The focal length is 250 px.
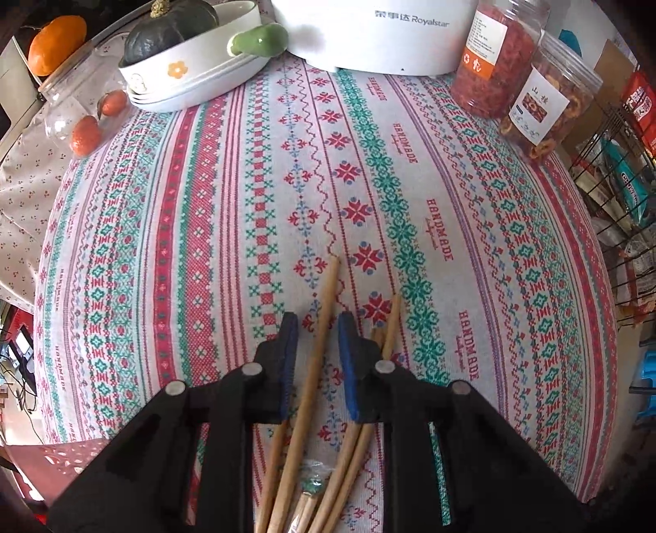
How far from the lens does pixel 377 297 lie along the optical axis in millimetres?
127

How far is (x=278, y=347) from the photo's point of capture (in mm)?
90

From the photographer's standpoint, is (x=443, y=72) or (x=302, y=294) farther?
(x=443, y=72)

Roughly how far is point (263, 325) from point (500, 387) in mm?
142

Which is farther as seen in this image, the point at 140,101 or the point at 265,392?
the point at 140,101

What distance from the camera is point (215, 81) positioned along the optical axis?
6.50 inches

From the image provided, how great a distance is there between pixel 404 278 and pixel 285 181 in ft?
0.303

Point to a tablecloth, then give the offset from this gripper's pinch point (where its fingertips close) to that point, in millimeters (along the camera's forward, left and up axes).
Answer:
[229, 197], offset (21, 55, 73)

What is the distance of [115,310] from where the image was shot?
129 millimetres

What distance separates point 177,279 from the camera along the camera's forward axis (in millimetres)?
136

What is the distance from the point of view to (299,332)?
4.85 inches

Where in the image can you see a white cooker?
(381, 33)

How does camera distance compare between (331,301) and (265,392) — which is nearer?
(265,392)

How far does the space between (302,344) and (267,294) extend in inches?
1.25

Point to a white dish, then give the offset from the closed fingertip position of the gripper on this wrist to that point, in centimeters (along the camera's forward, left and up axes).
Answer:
(190, 74), offset (1.4, 10.3, 18.4)

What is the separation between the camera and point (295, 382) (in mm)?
115

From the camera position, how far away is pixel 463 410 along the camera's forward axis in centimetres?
5.4

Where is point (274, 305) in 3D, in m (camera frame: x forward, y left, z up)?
(0.129, 0.022, -0.025)

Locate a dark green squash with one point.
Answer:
[172,23]

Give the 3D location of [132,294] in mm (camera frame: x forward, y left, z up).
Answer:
(133, 121, -24)

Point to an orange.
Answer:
(56, 42)

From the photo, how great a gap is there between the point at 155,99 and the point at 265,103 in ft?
0.340
